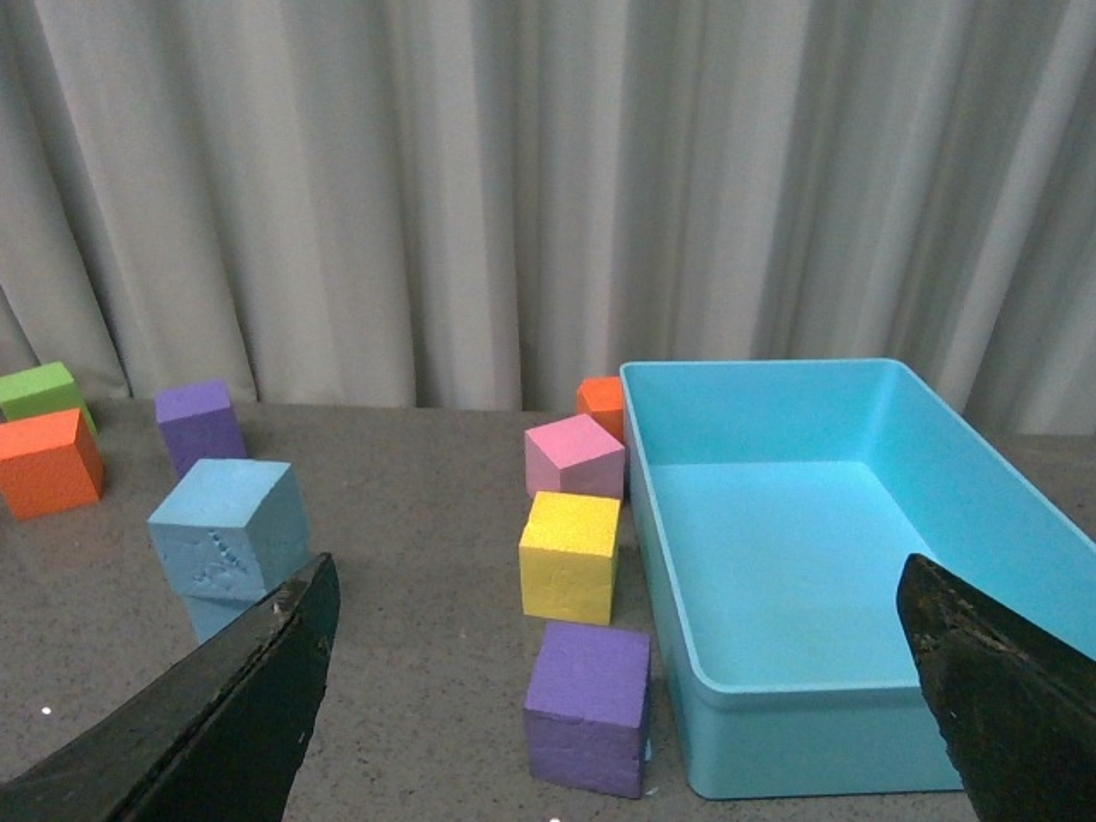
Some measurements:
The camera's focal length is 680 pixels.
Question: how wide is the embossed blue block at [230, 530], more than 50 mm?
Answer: Yes

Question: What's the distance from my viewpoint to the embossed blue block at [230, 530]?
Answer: Along the camera's viewing axis, the embossed blue block at [230, 530] is 37.0 cm out.

